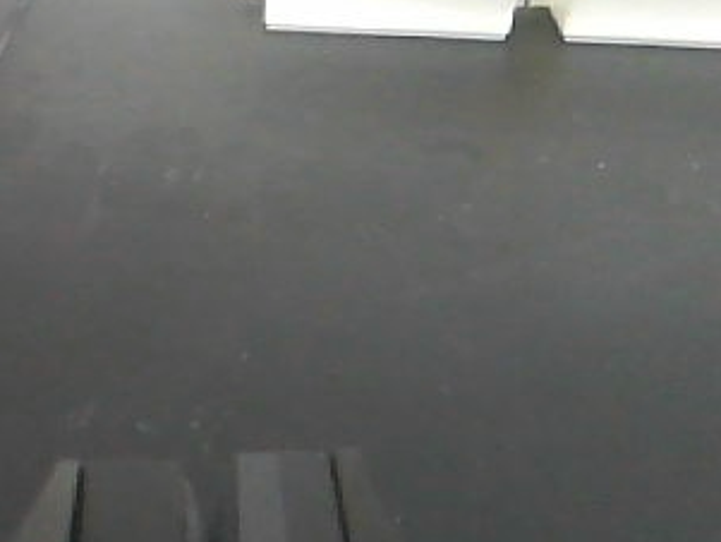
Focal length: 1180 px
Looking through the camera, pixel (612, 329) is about 0.42 m away.
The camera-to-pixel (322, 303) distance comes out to 0.41 m.
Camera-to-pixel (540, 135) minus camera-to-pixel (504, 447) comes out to 0.18 m.
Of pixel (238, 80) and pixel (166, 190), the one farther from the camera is pixel (238, 80).
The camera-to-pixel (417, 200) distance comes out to 0.48 m.
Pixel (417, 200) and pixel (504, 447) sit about 0.15 m from each other.
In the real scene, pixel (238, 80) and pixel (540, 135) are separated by 0.14 m, point to point.
